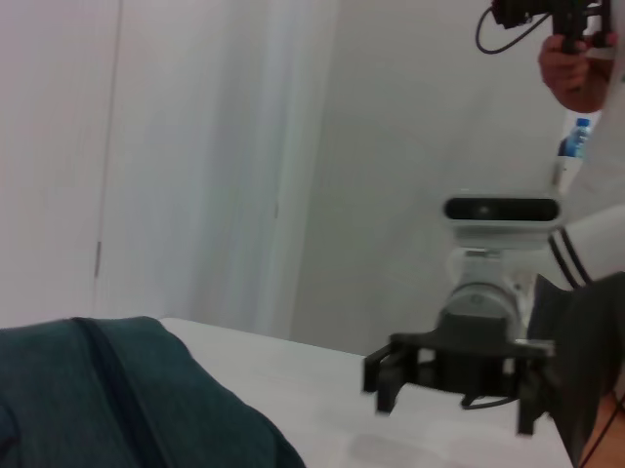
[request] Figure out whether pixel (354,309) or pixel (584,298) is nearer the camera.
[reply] pixel (584,298)
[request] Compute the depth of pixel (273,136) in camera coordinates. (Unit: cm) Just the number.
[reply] 132.2
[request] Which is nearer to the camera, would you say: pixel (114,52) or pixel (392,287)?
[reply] pixel (114,52)
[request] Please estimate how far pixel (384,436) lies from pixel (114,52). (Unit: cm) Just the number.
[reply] 52.1
